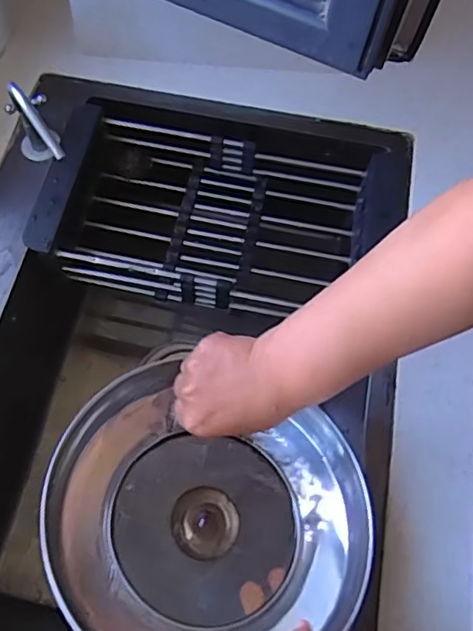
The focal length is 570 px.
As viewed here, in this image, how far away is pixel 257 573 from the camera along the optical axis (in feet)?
1.569

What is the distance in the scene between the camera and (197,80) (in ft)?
2.196

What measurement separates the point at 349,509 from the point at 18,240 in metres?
0.412

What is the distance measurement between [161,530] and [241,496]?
2.87 inches

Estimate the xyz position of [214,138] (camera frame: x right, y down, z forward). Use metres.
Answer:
(-0.028, -0.216, 0.661)

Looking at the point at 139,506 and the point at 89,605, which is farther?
the point at 139,506

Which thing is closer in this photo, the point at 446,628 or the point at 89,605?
the point at 89,605

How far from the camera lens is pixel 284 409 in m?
0.440

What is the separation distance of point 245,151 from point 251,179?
4.8 cm

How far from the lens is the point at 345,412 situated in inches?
21.83

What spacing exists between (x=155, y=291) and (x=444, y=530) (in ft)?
1.187

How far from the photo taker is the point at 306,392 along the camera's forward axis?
0.430 meters

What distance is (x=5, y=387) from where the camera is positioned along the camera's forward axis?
80.3cm

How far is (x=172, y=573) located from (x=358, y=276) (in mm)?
274

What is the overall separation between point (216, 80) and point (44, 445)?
50.1cm

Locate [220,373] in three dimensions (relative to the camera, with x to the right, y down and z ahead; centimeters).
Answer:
(-1.4, 4.0, 44.5)

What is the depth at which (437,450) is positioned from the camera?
54.3cm

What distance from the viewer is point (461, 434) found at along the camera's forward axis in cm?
54.5

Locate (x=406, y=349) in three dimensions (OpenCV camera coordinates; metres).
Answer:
(0.114, 0.020, 0.405)

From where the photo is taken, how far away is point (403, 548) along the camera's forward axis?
51.1cm
